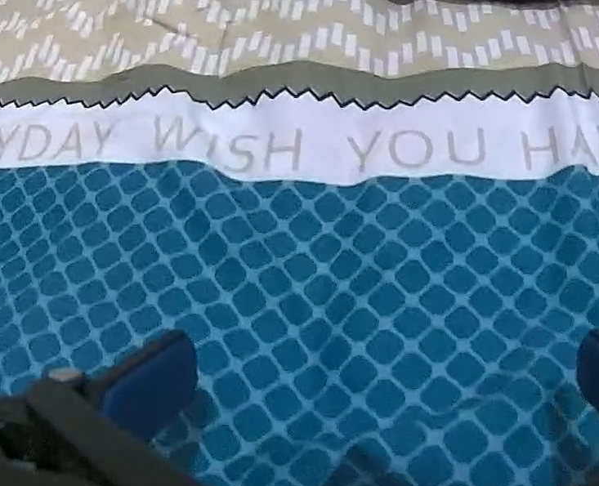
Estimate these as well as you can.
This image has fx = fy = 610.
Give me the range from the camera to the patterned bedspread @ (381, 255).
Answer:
approx. 20.4 cm
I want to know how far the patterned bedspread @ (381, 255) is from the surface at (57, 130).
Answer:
approx. 15.6 cm
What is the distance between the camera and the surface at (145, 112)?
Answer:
approx. 25.5 cm
